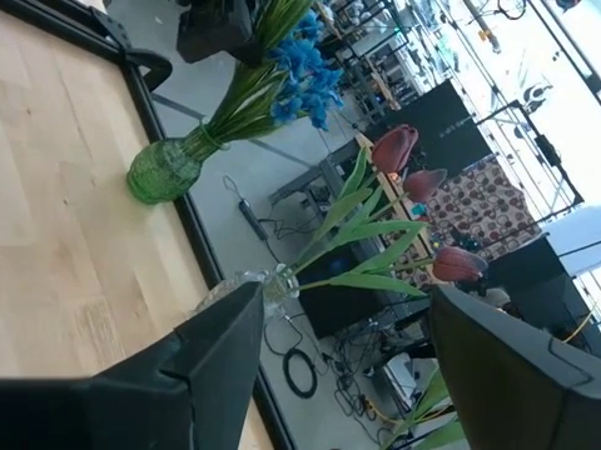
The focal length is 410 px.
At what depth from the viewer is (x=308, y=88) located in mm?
420

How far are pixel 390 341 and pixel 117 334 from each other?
2.960 metres

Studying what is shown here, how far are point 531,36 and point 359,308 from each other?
8.879ft

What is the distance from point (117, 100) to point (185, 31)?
33.8 centimetres

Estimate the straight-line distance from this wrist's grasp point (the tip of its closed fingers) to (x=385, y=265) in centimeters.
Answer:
31.7

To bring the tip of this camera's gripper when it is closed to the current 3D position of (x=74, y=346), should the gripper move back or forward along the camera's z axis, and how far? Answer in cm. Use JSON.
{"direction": "forward", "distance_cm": 24.7}

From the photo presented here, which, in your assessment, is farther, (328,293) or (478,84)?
(478,84)

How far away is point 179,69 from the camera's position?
285.2cm

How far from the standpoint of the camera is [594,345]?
2372 millimetres

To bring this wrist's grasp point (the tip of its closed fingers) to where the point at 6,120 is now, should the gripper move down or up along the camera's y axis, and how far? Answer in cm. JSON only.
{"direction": "up", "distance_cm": 12.4}

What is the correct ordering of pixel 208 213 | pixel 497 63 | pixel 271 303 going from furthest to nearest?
pixel 497 63
pixel 208 213
pixel 271 303

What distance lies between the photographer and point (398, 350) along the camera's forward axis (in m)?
3.036

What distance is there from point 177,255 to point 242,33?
31.7 centimetres

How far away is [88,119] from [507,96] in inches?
139.37

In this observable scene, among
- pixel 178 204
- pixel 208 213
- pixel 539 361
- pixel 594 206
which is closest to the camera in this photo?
pixel 539 361

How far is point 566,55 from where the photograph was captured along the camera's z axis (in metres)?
3.120

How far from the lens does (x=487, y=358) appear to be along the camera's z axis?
0.075 m

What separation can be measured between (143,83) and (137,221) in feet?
0.861

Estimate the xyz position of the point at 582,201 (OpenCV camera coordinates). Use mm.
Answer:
(2070, -169, 2879)

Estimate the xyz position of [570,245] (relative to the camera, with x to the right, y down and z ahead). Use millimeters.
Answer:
(2052, 158, 2989)

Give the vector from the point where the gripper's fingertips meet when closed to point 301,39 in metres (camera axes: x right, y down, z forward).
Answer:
(-0.013, -0.204, 0.293)

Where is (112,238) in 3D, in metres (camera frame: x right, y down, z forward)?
(-0.209, 0.015, 0.453)

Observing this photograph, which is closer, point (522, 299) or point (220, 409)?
point (220, 409)

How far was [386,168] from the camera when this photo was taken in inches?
14.65

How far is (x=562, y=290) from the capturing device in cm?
251.2

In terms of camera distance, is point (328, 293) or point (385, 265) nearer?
point (385, 265)

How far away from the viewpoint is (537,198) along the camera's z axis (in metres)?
3.056
